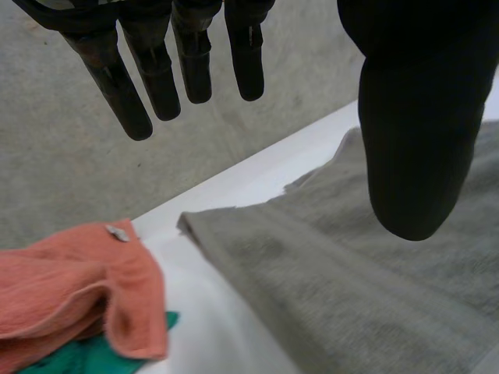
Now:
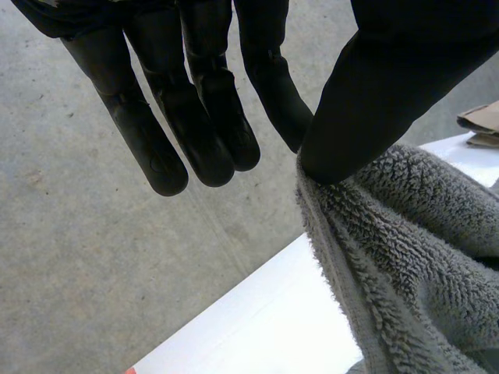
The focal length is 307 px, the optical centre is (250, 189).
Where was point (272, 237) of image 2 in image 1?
[266, 130]
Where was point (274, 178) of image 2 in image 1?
[276, 72]
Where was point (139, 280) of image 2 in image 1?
[136, 148]
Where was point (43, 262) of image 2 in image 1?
[43, 115]
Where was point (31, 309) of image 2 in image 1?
[33, 157]
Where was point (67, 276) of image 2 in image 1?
[67, 132]
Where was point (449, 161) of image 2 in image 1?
hidden
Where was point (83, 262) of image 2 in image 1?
[82, 121]
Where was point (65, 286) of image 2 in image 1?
[66, 141]
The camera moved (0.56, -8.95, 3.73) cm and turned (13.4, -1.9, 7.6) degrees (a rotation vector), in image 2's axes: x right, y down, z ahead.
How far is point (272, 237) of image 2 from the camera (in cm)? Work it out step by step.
Same point in image 1: (266, 130)
Lens distortion: small
With the camera's turn undone = (266, 130) rotated by (-13.4, 1.9, -7.6) degrees = (273, 200)
Parallax in y = 200 - 237 = -37 px
Pixels from centre = 200 - 189 = 11 px
Depth = (focal length * move down - pixels from centre * move ahead) / parallax = (307 * (-8.95) - 11 * 3.73) / (-37) = (-2747.65 - 41.03) / (-37) = -2788.68 / (-37) = 75.4 cm
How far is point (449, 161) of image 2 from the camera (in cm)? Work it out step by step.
Same point in image 1: hidden, so can't triangulate
Depth ~ 67.1 cm
